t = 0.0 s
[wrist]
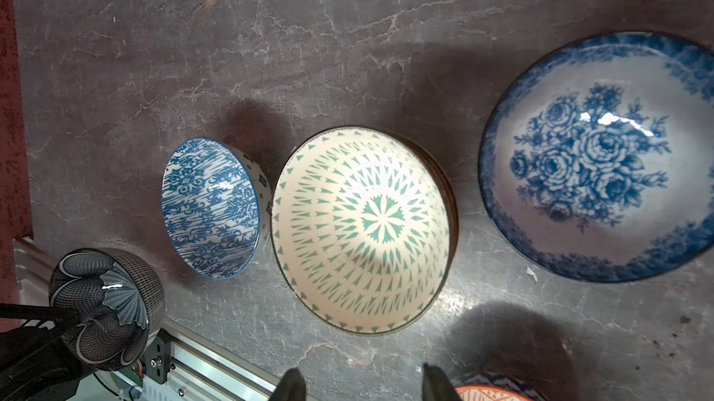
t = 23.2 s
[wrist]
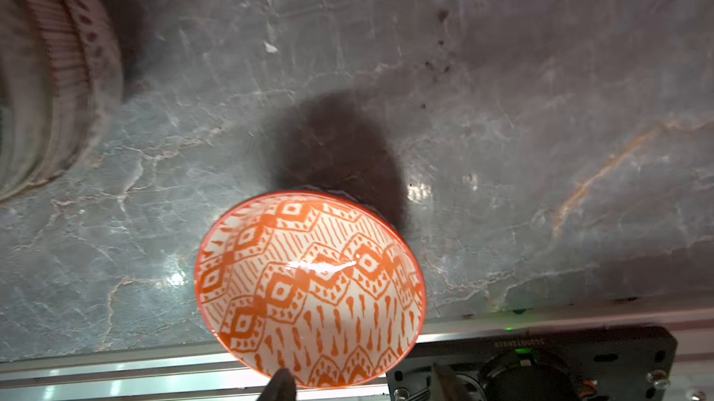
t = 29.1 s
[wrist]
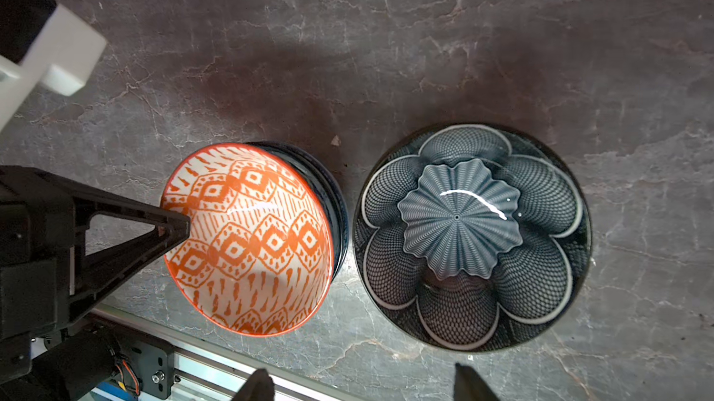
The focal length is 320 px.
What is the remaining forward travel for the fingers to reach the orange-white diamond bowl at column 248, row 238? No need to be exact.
~147mm

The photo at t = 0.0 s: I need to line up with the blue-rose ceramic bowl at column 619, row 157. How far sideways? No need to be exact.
Right 160mm

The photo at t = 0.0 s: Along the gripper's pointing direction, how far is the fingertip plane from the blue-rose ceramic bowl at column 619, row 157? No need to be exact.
~128mm

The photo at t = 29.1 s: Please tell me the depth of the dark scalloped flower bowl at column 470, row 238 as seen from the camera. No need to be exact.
~204mm

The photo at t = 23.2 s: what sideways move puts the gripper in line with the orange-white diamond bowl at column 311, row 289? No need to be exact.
Left 33mm

